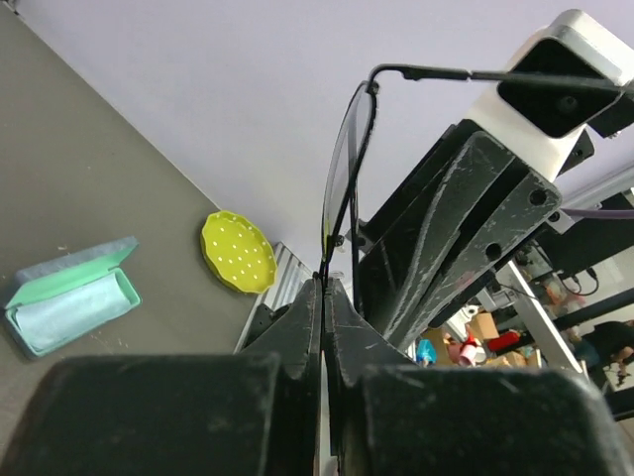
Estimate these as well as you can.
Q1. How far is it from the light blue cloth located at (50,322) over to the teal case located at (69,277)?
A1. Approximately 6.4 cm.

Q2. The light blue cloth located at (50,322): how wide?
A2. Approximately 6.0 cm.

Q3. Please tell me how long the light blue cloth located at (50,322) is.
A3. Approximately 13.7 cm.

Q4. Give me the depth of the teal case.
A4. Approximately 47.7 cm.

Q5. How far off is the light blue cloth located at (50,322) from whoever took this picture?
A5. Approximately 48.0 cm.

